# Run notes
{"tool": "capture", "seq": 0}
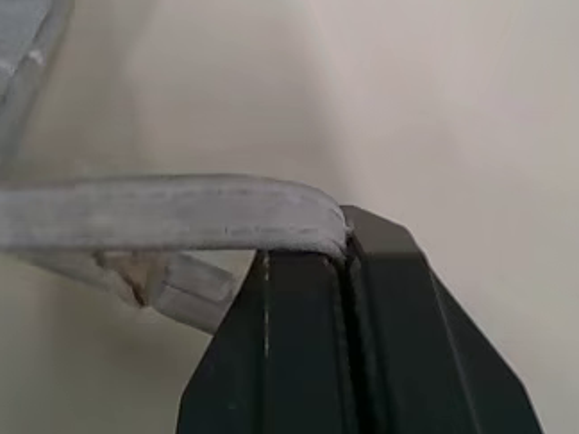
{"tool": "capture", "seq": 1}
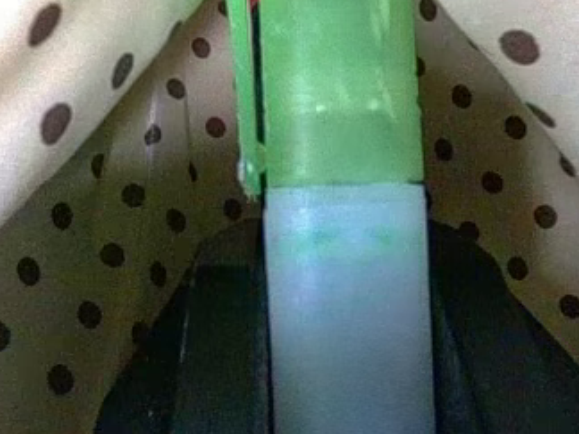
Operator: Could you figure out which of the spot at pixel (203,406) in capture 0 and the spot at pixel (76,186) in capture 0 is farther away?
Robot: The spot at pixel (76,186) in capture 0
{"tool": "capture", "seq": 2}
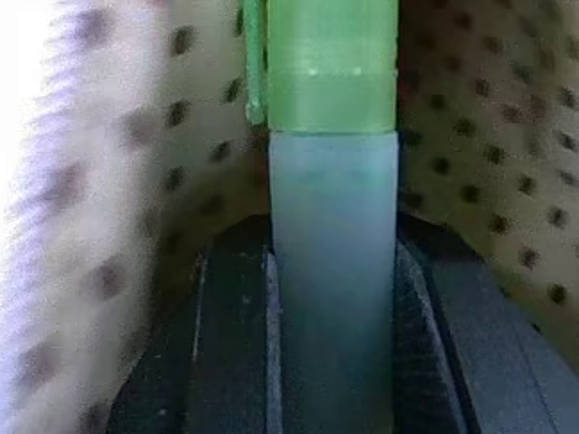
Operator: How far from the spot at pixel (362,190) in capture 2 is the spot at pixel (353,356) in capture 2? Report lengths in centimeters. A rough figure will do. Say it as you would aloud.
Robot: Two centimetres
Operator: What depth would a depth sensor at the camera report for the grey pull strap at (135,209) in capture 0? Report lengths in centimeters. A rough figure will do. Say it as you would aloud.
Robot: Eight centimetres
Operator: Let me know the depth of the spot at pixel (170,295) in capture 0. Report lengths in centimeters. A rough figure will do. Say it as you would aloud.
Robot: Ten centimetres
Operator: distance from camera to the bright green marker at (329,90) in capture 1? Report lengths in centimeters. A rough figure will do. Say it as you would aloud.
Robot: Seven centimetres
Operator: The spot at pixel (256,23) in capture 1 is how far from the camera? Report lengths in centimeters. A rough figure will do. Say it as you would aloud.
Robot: Eight centimetres
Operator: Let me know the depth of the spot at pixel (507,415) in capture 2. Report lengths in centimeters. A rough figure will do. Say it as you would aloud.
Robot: Six centimetres
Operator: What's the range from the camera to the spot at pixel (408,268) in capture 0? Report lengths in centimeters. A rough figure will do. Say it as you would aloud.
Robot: Seven centimetres
